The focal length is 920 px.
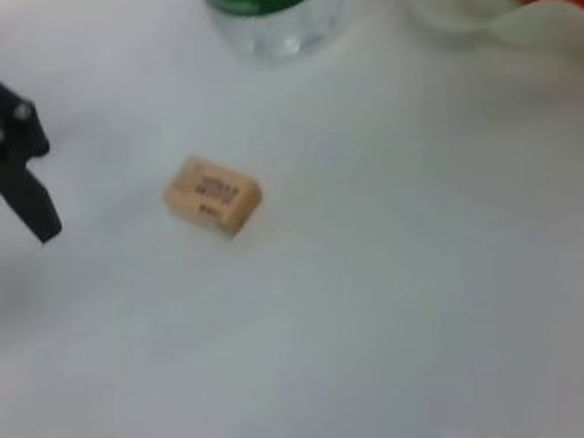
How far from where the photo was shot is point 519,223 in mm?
323

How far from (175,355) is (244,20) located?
13.9 cm

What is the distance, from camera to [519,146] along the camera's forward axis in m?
0.34

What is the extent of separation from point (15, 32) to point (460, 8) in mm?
217

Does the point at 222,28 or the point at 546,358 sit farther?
the point at 222,28

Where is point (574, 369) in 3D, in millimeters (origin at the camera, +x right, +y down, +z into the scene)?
(89, 47, 290)

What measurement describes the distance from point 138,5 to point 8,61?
0.07m

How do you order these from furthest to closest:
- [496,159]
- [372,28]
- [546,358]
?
[372,28] → [496,159] → [546,358]

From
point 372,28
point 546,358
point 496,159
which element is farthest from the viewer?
point 372,28

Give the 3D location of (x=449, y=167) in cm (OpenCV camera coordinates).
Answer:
(5.9, -1.9, 34.4)

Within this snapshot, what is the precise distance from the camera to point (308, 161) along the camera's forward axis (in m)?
0.36

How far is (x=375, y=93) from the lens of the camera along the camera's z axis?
0.37 meters

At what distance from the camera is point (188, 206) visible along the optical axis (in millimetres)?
348

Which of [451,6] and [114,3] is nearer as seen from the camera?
[451,6]

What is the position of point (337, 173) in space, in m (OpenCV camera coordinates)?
(0.018, -0.018, 0.355)

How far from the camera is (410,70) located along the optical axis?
37.5 cm

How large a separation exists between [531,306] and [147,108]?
0.612ft

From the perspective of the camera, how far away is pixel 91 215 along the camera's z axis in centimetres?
37.3

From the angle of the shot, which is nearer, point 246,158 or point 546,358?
point 546,358

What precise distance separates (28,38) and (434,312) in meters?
0.25

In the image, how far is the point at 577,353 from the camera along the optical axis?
292 millimetres

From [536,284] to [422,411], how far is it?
0.06 m

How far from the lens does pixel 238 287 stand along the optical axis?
1.105 ft
